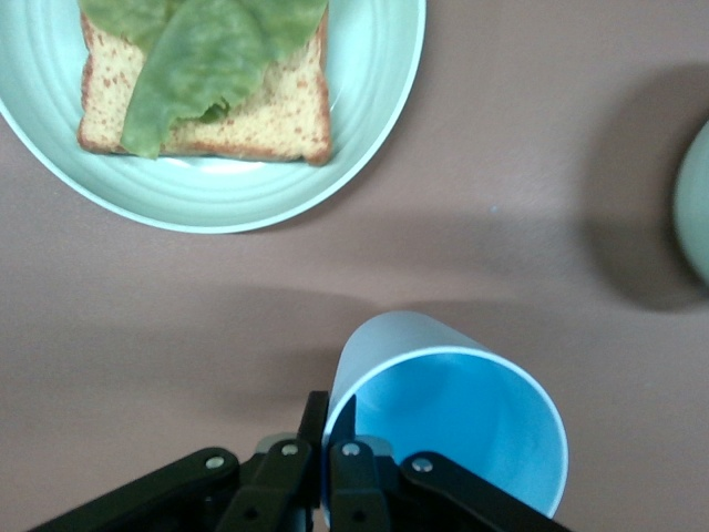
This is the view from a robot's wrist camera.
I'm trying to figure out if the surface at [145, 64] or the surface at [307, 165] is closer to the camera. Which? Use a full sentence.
Of the surface at [145, 64] and the surface at [307, 165], nearest the camera position is the surface at [145, 64].

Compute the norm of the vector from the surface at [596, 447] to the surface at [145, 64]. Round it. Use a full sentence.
The distance from the surface at [596, 447] to the surface at [145, 64] is 12 inches.

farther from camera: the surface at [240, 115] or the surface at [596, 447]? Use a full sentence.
Of the surface at [240, 115] and the surface at [596, 447], the one with the larger depth is the surface at [596, 447].

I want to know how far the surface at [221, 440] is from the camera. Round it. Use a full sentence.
The distance between the lens and the surface at [221, 440] is 10 inches.

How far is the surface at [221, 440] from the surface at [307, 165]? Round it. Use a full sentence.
The distance from the surface at [221, 440] to the surface at [307, 165] is 6 inches.

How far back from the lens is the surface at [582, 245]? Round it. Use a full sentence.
In camera coordinates, the surface at [582, 245] has a depth of 9 inches.

